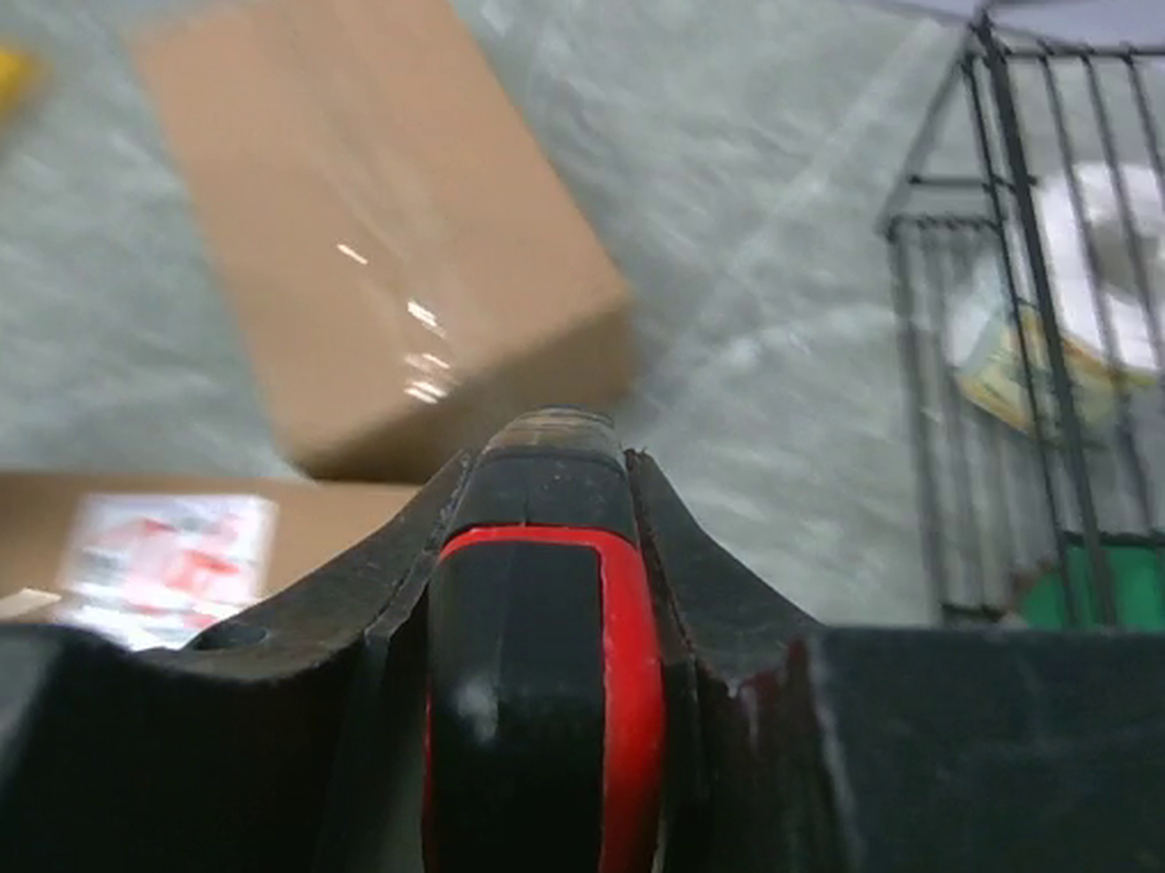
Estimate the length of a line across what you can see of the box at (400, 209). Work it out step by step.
True size ~ 15.6 cm
Edges: (221, 280), (541, 155)
Size in pixels = sqrt((541 - 221)**2 + (280 - 155)**2) = 344 px
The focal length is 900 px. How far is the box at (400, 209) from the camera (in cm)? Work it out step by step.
Distance from the camera = focal length * true size / size in pixels = 900 * 15.6 / 344 = 40.8 cm
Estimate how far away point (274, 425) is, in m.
0.370
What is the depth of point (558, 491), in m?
0.106
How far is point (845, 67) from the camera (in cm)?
56.8
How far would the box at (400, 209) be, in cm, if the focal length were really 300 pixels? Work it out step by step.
Distance from the camera = focal length * true size / size in pixels = 300 * 15.6 / 344 = 13.6 cm
